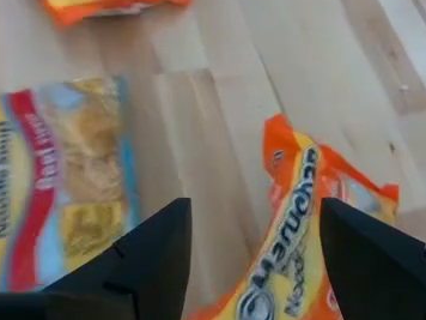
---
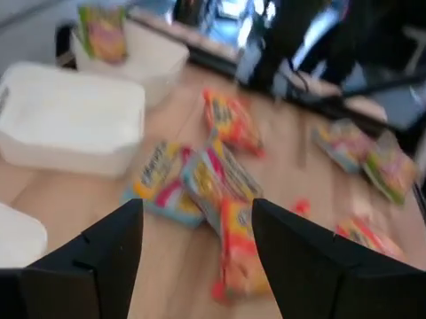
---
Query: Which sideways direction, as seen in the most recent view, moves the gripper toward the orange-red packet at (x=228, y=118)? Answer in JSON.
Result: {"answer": "right"}
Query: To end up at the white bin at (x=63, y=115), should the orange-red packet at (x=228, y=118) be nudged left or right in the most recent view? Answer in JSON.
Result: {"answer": "left"}
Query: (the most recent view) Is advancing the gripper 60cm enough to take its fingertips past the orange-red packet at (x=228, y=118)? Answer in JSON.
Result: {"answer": true}
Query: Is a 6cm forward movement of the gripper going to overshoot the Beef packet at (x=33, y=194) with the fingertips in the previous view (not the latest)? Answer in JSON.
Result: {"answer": false}
